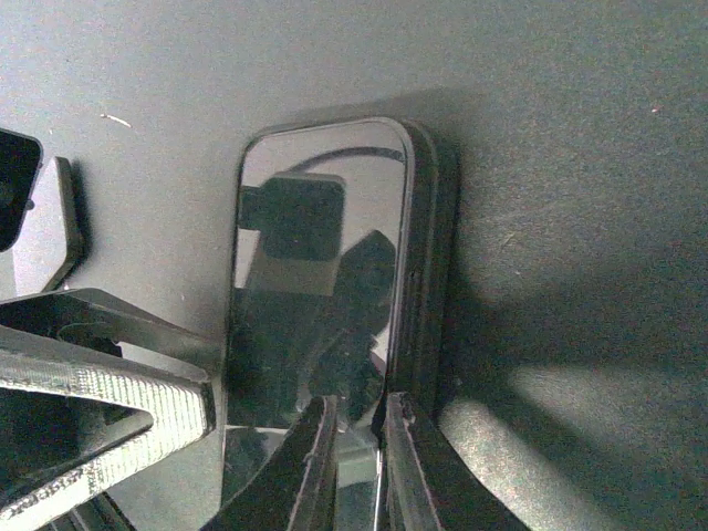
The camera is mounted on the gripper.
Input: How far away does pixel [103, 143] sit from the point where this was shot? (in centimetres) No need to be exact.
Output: 25 cm.
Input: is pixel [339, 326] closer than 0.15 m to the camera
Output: Yes.
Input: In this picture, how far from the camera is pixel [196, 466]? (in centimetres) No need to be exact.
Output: 19 cm.
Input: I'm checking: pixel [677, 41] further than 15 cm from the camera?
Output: No.
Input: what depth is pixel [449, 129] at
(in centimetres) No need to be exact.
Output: 11 cm.
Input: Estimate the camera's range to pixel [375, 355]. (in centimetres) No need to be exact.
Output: 10 cm.
